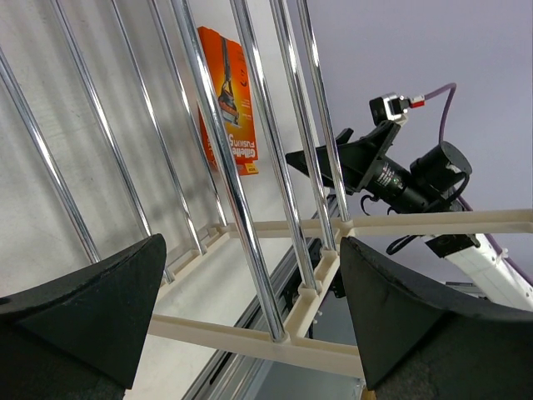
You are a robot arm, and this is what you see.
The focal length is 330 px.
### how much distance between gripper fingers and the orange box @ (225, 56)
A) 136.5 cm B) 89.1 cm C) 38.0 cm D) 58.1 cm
C) 38.0 cm

